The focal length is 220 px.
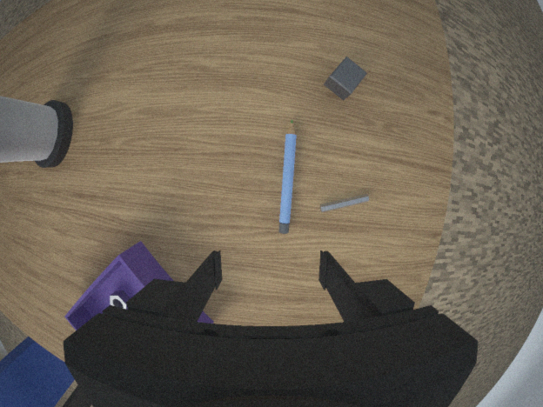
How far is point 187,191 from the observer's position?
0.675 feet

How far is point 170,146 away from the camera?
198 millimetres

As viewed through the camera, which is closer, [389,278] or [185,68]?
[185,68]

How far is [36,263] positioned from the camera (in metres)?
0.215

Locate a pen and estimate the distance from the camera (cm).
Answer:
(287, 180), 19.7 cm

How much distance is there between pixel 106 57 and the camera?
176 mm

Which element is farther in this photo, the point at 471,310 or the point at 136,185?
the point at 471,310

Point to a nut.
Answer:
(121, 296)

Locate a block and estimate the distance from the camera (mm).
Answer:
[345,78], 169 mm

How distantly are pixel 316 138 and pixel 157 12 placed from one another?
0.812ft

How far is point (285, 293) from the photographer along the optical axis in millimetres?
226

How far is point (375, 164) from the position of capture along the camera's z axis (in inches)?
8.13

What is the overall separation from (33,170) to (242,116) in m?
0.332

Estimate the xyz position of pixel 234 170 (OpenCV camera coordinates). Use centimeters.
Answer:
(-3.5, -3.1, 20.4)

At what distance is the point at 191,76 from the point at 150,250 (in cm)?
18.8

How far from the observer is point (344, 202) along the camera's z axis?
0.670ft

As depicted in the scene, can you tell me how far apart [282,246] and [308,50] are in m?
0.203

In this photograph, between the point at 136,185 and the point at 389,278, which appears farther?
the point at 389,278

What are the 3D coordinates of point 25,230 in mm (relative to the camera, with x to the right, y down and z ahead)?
(-416, 48, 206)

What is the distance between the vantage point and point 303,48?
186 mm
